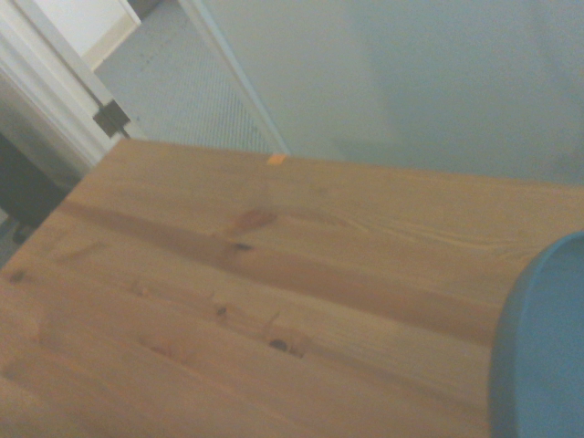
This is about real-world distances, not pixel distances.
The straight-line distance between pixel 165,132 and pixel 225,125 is 0.3 metres.
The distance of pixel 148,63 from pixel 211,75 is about 0.6 metres.
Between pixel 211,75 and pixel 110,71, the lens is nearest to pixel 211,75.
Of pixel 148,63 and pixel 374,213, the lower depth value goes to pixel 374,213.
